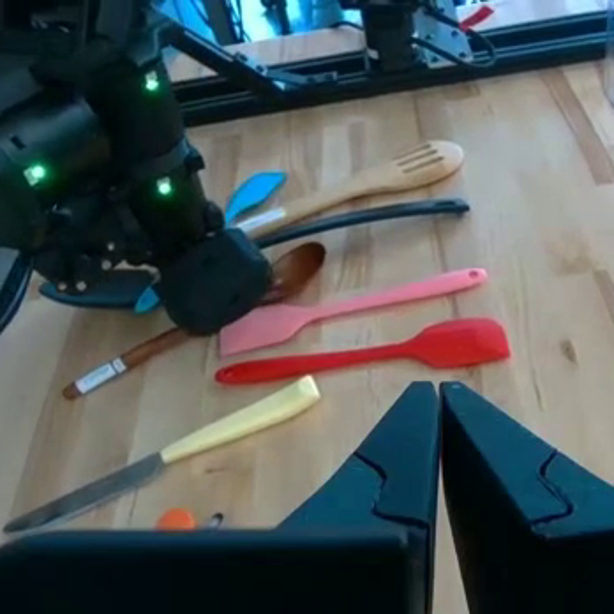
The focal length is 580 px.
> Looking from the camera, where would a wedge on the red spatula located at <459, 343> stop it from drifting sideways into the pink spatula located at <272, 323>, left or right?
left
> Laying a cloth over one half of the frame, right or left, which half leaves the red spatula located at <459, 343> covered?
right
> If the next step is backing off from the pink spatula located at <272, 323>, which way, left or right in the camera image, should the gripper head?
right
